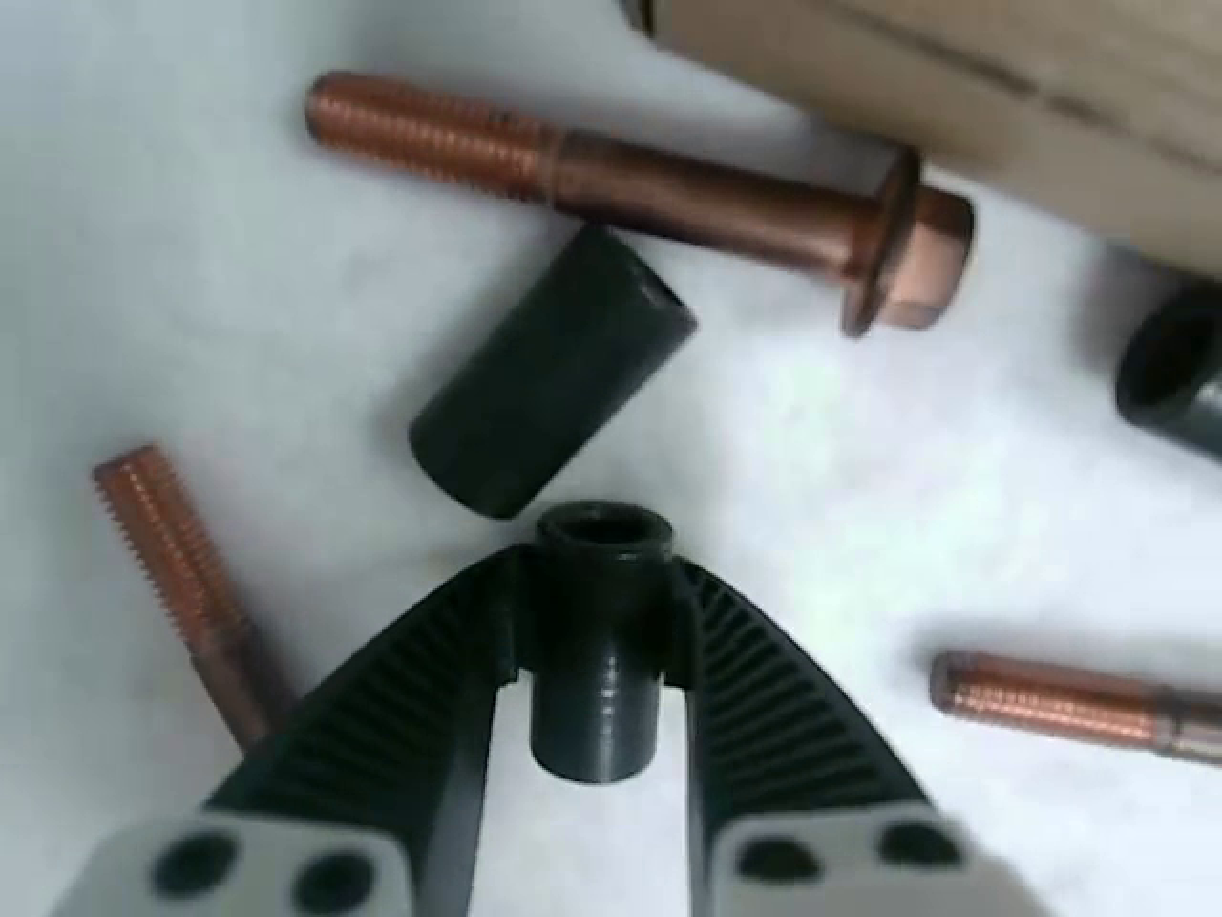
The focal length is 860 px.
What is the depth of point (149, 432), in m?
0.112
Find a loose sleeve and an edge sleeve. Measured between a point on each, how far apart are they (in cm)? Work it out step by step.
Loose sleeve: pixel (556, 373), depth ≈ 9.9 cm
Edge sleeve: pixel (1177, 373), depth ≈ 9.5 cm
Offset in the image plane ≈ 6.9 cm
Depth offset = 9.9 − 9.5 = 0.4 cm
Straight-line distance = √(offset in the image plane² + depth offset²) = √(6.9² + 0.4²) = 6.9 cm
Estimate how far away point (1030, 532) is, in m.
0.111
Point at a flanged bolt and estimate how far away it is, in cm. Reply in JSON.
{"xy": [631, 176], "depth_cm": 9.3}
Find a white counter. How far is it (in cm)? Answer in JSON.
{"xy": [804, 480], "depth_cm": 11.0}
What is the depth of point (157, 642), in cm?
12.3
